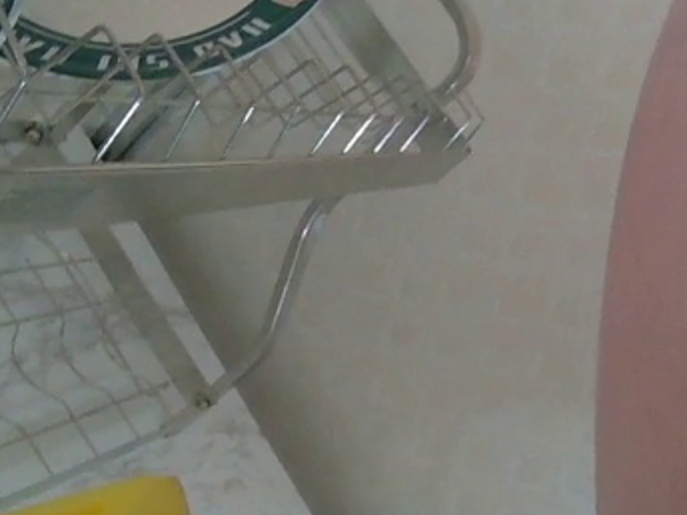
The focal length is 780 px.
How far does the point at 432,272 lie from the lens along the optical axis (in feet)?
2.321

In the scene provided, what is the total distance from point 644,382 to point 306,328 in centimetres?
71.1

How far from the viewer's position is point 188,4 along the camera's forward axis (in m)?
0.313

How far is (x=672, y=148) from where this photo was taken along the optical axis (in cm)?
8.4

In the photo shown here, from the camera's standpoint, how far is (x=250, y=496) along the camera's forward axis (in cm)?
69.8

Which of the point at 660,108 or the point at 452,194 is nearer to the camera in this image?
the point at 660,108

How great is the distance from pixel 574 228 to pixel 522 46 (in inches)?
6.21

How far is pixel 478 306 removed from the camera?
686mm

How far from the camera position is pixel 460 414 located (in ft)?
2.316

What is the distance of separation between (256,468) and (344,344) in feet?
0.462

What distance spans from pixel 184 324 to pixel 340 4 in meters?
0.324

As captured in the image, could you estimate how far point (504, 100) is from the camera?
0.656 m

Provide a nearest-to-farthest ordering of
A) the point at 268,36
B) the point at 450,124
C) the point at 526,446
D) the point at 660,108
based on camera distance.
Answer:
the point at 660,108
the point at 268,36
the point at 450,124
the point at 526,446

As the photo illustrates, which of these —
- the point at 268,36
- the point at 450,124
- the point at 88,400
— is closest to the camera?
the point at 268,36

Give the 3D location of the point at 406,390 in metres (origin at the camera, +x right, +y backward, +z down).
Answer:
(0.061, -0.733, 0.125)

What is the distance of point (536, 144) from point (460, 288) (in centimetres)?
14.4

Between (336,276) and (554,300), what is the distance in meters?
0.217

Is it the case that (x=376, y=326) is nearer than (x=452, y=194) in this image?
No

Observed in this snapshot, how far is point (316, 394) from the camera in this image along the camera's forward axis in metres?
0.789

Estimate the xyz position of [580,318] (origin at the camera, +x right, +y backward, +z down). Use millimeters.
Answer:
(199, -638, 51)

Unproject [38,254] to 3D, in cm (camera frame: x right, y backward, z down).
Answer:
(-25.2, -69.1, -0.2)

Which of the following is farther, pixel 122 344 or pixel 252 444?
pixel 252 444

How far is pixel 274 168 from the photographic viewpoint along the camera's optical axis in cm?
31.5
